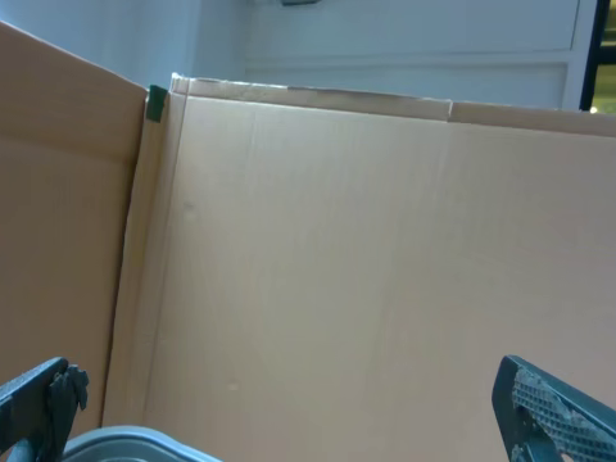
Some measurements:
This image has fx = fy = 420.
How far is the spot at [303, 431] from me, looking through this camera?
About 73.0 cm
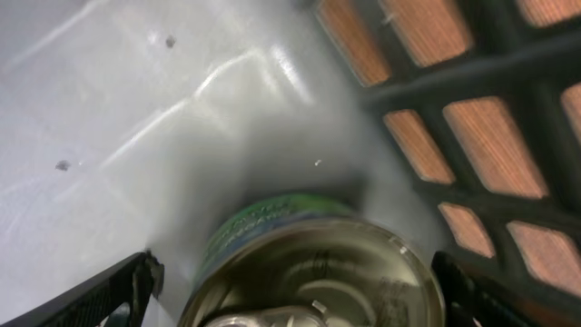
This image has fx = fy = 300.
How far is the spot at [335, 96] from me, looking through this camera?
About 10.4 cm
